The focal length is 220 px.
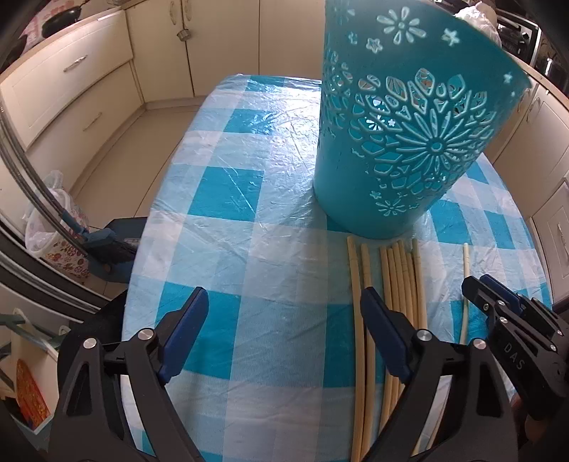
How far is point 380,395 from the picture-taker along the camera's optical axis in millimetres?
101

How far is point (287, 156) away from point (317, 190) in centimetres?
5.6

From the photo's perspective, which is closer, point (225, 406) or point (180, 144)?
point (225, 406)

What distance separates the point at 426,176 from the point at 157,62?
4.275ft

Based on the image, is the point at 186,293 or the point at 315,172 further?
the point at 315,172

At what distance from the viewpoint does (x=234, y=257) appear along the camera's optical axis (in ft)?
0.487

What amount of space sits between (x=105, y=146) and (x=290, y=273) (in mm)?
1241

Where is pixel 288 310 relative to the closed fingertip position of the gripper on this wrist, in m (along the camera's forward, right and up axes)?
(0.002, 0.004, -0.015)

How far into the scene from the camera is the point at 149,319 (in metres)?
0.119

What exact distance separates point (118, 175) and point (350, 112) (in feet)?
3.439

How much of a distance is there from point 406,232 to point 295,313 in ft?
0.384

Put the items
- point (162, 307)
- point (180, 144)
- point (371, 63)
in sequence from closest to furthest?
point (371, 63) < point (162, 307) < point (180, 144)

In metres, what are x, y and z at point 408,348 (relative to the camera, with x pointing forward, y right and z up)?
(0.062, 0.046, -0.043)

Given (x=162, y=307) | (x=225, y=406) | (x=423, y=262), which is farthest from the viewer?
(x=423, y=262)

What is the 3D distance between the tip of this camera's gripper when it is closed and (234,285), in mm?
32

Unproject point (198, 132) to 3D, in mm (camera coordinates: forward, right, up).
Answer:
(219, -96, 114)

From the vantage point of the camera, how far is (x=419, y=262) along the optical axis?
15.1cm

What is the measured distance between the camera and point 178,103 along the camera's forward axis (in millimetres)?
1003

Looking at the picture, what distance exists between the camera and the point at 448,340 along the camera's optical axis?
4.62 inches

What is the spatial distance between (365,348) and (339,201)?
10.2 centimetres

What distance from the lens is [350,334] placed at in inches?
4.91

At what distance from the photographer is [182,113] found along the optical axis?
0.993m

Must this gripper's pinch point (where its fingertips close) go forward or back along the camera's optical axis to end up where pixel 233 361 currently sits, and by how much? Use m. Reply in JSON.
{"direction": "back", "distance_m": 0.018}

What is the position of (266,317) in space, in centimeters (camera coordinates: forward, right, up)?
(12.9, -1.0, -5.4)

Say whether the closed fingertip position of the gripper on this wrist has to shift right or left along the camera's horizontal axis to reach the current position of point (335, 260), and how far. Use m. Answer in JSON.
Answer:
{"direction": "right", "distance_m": 0.038}

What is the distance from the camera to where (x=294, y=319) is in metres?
0.129

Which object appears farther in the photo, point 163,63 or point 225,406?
point 163,63
